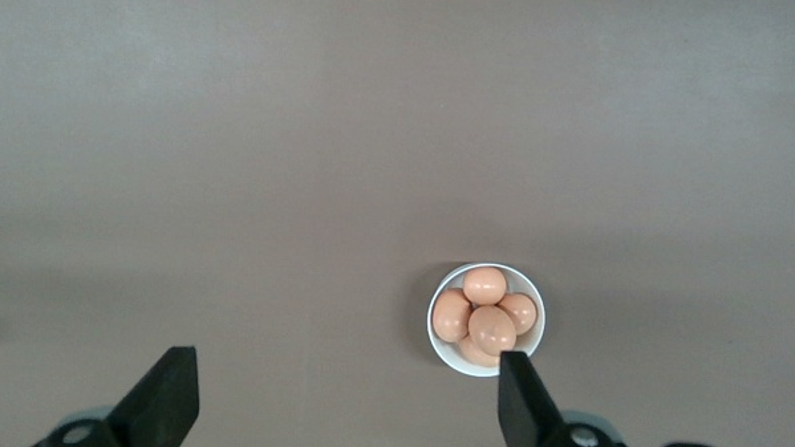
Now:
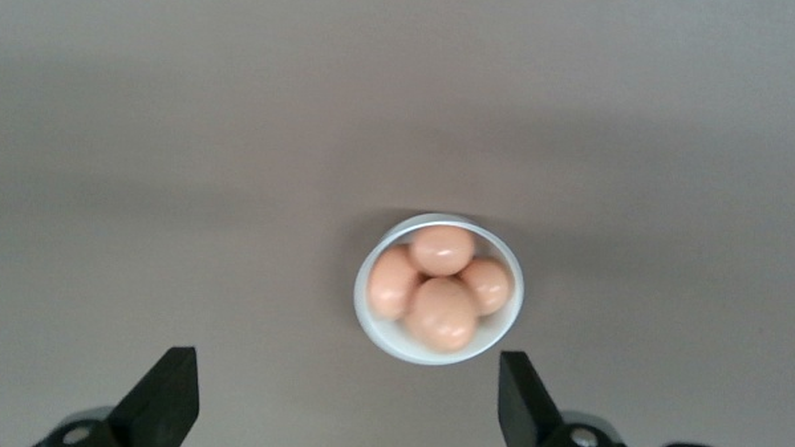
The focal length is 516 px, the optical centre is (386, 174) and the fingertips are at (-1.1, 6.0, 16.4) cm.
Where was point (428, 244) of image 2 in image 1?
[474, 281]
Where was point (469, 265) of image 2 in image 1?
[505, 296]
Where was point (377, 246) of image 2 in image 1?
[438, 288]
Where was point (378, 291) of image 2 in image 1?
[442, 319]
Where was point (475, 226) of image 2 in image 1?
[509, 267]
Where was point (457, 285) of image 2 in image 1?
[498, 310]
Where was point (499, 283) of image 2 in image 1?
[529, 308]
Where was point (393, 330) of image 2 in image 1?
[452, 353]
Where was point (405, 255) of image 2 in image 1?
[459, 292]
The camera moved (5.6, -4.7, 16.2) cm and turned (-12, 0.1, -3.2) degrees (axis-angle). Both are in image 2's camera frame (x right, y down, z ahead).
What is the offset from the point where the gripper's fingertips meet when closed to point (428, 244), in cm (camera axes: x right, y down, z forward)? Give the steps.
Match in image 1: (474, 281)
Lens distortion: small
Corrected for the turn = (474, 281) rotated by (12, -0.1, 3.2) degrees = (468, 176)
Shift in y = 176 - 244 = -68 px
Pixels from centre = 176 - 174 = 2 px
Depth = (focal length * move down - pixels from centre * move ahead) / shift = (516 * (-4.7) - 2 * 16.2) / (-68) = (-2425.2 - 32.4) / (-68) = -2457.6 / (-68) = 36.1 cm
Right of the camera = (x - centre x) * depth / focal length = (428 - 386) * 36.1 / 516 = 2.9 cm
Down from the camera = (y - centre y) * depth / focal length = (244 - 174) * 36.1 / 516 = 4.9 cm
Offset = (right, down, depth) - fingertips = (2.9, 4.9, 36.1) - (-1.1, 6.0, 16.4) = (4.0, -1.1, 19.7) cm
If I closed now, would that point be between the fingertips? no
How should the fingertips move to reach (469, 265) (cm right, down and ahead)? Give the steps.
Match in image 1: (505, 296)
Lens distortion: small
Corrected for the turn = (505, 296) rotated by (12, -0.1, 3.2) degrees = (497, 192)
Shift in y = 192 - 265 = -73 px
Pixels from centre = 192 - 174 = 18 px
Depth = (focal length * move down - pixels from centre * move ahead) / shift = (516 * (-4.7) - 18 * 16.2) / (-73) = (-2425.2 - 291.6) / (-73) = -2716.8 / (-73) = 37.2 cm
Right of the camera = (x - centre x) * depth / focal length = (469 - 386) * 37.2 / 516 = 6.0 cm
Down from the camera = (y - centre y) * depth / focal length = (265 - 174) * 37.2 / 516 = 6.6 cm
Offset = (right, down, depth) - fingertips = (6.0, 6.6, 37.2) - (-1.1, 6.0, 16.4) = (7.1, 0.6, 20.8) cm
If I closed now, would that point be between the fingertips? no
